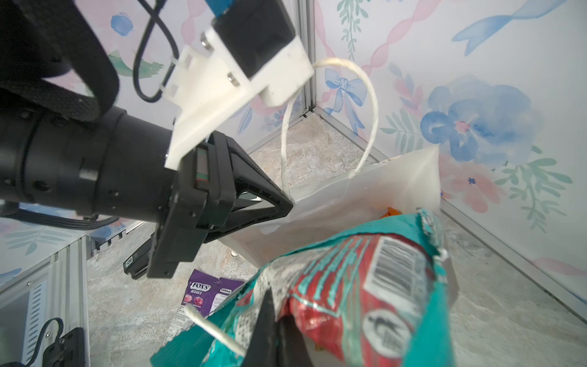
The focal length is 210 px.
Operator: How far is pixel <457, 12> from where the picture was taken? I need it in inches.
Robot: 11.0
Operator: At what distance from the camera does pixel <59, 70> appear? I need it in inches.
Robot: 3.4
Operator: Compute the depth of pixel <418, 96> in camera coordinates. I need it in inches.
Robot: 15.0
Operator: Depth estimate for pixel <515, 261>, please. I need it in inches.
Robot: 13.9
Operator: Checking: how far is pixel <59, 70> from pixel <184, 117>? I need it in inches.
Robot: 2.0
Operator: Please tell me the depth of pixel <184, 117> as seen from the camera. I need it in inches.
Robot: 4.6
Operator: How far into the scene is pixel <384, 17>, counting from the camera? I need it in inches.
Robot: 14.2
